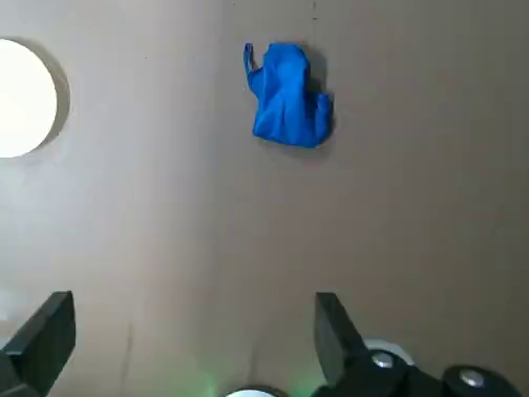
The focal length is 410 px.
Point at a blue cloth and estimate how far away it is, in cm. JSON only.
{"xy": [294, 116], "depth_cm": 59.6}
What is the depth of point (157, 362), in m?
0.705
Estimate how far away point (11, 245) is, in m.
0.695
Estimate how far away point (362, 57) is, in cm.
60.4
